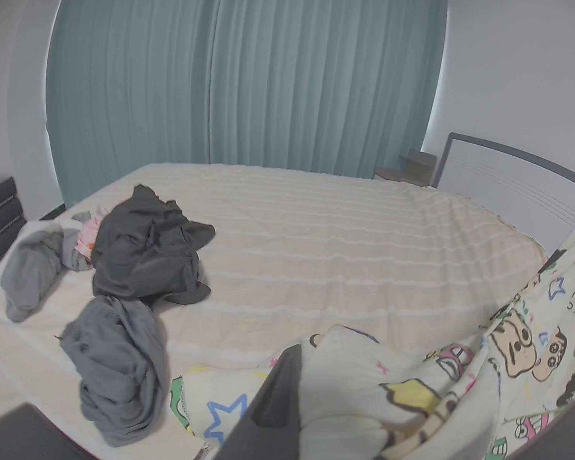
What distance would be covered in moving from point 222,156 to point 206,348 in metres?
1.42

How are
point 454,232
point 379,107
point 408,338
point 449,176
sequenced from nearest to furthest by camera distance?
point 408,338, point 454,232, point 449,176, point 379,107

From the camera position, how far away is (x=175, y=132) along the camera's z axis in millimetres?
1297

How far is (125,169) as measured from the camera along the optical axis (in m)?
1.42

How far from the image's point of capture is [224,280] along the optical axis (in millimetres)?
342

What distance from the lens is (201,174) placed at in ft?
3.11

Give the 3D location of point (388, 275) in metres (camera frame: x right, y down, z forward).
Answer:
(0.214, 0.094, 0.383)

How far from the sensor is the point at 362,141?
1423 millimetres

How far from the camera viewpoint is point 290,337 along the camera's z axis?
248 millimetres

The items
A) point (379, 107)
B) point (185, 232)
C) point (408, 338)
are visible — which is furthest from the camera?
point (379, 107)

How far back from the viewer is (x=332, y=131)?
1.38 metres

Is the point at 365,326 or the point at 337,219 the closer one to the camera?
the point at 365,326

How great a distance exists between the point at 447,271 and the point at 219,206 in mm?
677

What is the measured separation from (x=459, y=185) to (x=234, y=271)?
139.5 centimetres

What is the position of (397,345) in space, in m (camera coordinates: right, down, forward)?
(0.158, 0.165, 0.233)

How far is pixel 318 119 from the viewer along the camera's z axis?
133.9 cm

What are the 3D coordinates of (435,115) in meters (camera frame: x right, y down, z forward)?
(1.140, -0.937, 1.213)

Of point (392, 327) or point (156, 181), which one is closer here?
point (392, 327)

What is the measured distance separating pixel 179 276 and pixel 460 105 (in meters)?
1.75

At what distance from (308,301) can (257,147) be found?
134.7cm

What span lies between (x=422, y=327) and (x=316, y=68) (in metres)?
1.56

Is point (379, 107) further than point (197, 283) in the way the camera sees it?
Yes

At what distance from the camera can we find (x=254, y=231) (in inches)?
19.92
